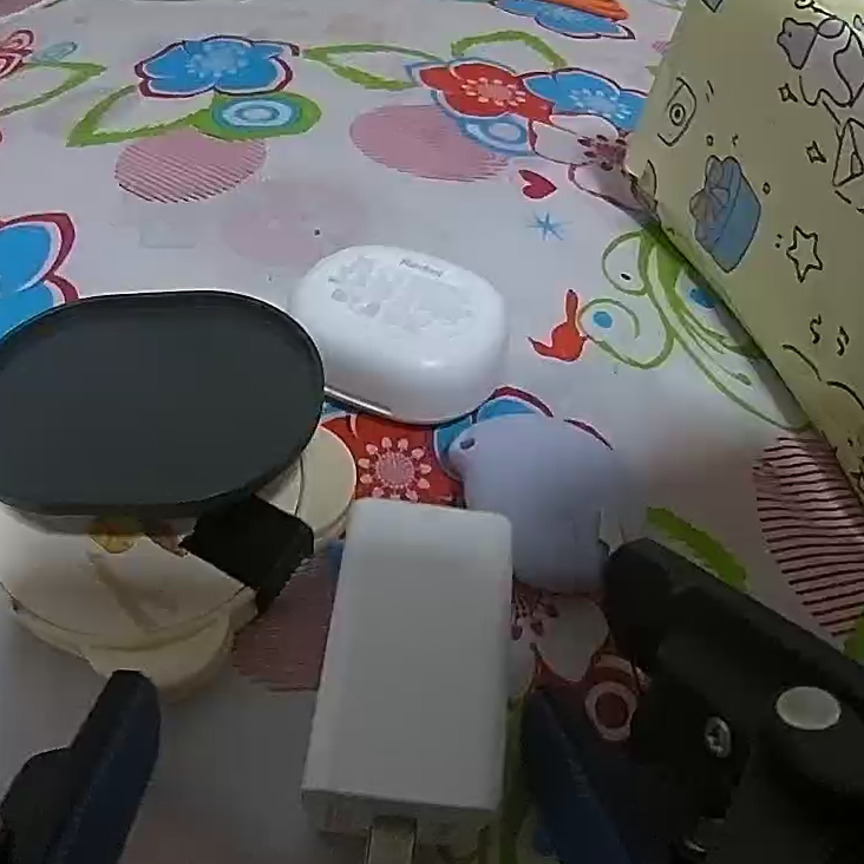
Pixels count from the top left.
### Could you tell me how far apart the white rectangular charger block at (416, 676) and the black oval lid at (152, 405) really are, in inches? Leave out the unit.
2.8

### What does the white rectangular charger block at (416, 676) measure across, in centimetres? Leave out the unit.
2.5

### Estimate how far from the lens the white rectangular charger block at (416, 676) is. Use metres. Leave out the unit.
0.094

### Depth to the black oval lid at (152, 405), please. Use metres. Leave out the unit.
0.133

